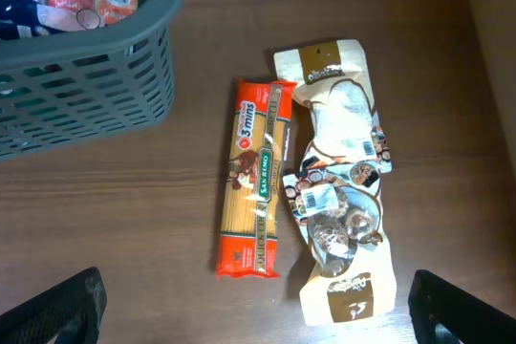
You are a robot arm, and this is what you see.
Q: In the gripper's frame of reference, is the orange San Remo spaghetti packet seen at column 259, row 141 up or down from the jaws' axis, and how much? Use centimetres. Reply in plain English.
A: The gripper's vertical error to the orange San Remo spaghetti packet seen at column 259, row 141, expressed in its own frame, is 7.9 cm down.
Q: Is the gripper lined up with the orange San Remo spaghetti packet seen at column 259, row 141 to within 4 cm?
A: No
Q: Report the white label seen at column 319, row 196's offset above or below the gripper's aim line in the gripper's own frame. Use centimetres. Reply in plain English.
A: For the arm to point straight at the white label seen at column 319, row 196, its up/down shift in the gripper's frame is 15.6 cm down.
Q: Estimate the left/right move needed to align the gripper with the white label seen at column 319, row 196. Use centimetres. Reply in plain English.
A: The sideways correction needed to align the end effector with the white label seen at column 319, row 196 is 9.0 cm to the right.
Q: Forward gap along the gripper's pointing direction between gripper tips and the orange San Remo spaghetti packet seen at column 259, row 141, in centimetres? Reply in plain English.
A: The approach depth from the fingertips to the orange San Remo spaghetti packet seen at column 259, row 141 is about 36.3 cm.
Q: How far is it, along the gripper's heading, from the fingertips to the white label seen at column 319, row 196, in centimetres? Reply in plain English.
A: The gripper's remaining advance to be level with the white label seen at column 319, row 196 is 33.7 cm.
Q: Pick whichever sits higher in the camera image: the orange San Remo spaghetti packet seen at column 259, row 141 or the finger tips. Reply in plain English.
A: The orange San Remo spaghetti packet seen at column 259, row 141 is higher in the camera image.
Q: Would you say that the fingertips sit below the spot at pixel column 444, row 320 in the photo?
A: No.
